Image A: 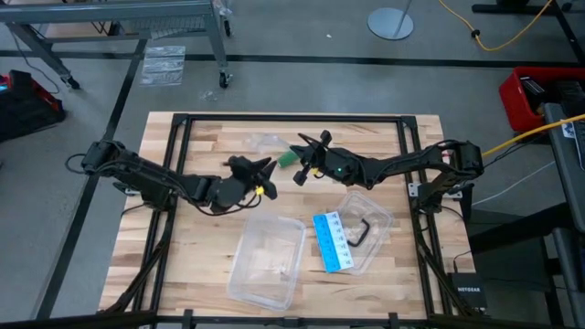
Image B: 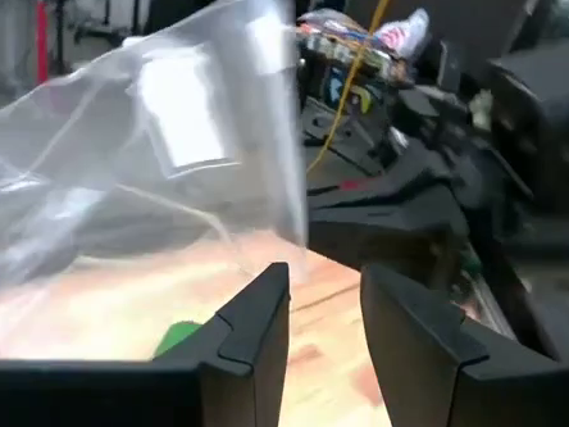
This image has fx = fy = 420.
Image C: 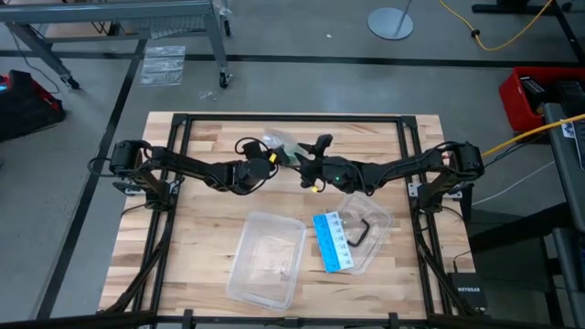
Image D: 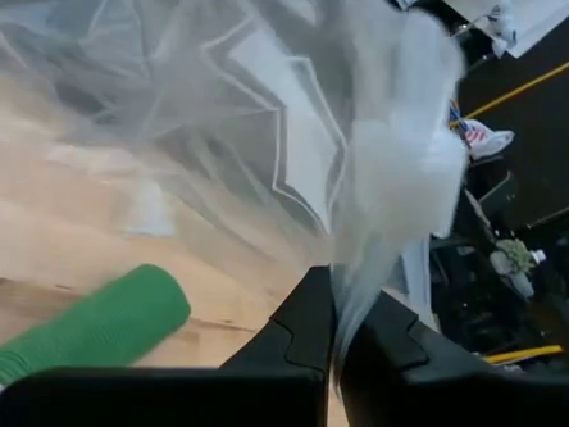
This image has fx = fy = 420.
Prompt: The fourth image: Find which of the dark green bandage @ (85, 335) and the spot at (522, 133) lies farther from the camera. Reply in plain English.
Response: As for the dark green bandage @ (85, 335) and the spot at (522, 133), the farther away is the spot at (522, 133).

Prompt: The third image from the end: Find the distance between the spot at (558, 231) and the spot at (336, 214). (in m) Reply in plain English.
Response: Between the spot at (558, 231) and the spot at (336, 214), the distance is 0.093 m.

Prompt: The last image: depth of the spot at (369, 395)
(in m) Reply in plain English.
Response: The camera's distance to the spot at (369, 395) comes out to 0.070 m.

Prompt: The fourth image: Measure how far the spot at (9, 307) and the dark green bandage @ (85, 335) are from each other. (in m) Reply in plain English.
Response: Between the spot at (9, 307) and the dark green bandage @ (85, 335), the distance is 0.047 m.

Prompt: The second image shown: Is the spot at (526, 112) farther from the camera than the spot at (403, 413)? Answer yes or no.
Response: Yes

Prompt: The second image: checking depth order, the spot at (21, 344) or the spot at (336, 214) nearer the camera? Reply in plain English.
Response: Of the spot at (21, 344) and the spot at (336, 214), the shallower in depth is the spot at (336, 214).

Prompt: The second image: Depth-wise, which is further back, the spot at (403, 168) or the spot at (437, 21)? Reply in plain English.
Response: Between the spot at (403, 168) and the spot at (437, 21), the greater distance from the camera belongs to the spot at (437, 21).

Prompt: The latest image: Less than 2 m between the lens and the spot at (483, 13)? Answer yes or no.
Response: No

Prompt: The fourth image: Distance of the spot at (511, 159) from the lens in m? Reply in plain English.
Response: Looking through the camera, the spot at (511, 159) is about 3.161 m away.

